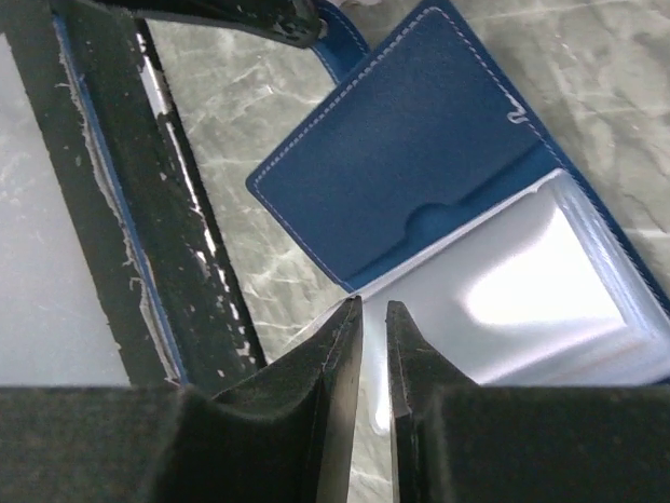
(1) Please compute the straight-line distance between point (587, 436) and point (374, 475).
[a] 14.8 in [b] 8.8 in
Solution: b
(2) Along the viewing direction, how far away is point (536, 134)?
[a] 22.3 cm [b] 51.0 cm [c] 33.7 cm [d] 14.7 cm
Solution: d
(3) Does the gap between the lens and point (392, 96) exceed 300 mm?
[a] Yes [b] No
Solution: b
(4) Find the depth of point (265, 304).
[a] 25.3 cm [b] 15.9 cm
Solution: a
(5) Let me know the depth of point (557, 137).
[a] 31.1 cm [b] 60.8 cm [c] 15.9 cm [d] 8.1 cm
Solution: c
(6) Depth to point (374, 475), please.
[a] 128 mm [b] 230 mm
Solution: b
